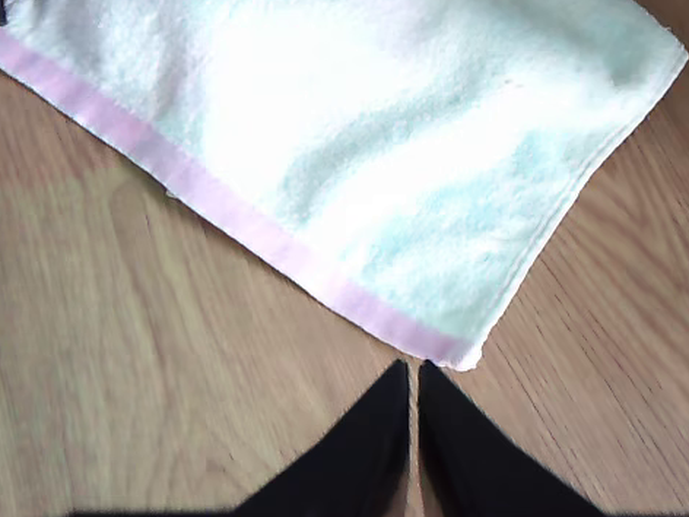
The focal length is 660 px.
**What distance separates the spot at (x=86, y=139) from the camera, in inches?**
9.7 in

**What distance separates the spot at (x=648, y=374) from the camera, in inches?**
9.3 in

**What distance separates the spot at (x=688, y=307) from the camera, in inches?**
9.8 in

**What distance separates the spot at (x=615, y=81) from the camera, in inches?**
10.5 in

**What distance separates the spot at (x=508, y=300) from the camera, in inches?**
9.3 in

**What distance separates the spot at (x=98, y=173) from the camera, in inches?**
9.5 in

